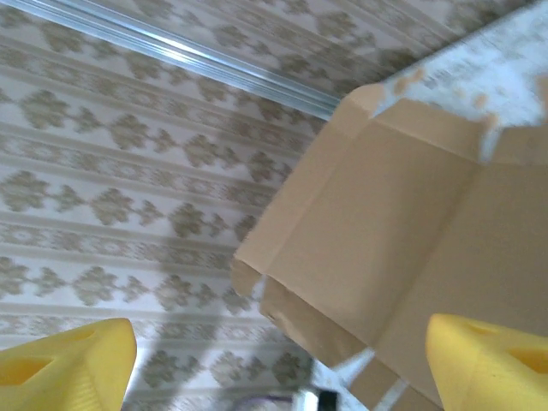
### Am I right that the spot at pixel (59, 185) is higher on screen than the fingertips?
yes

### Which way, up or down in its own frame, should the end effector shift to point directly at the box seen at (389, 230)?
down

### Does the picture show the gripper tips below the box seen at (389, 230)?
yes

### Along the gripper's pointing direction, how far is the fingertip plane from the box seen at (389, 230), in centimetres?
29.4 cm

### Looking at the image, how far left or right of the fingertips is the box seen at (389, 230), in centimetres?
14.2 cm right

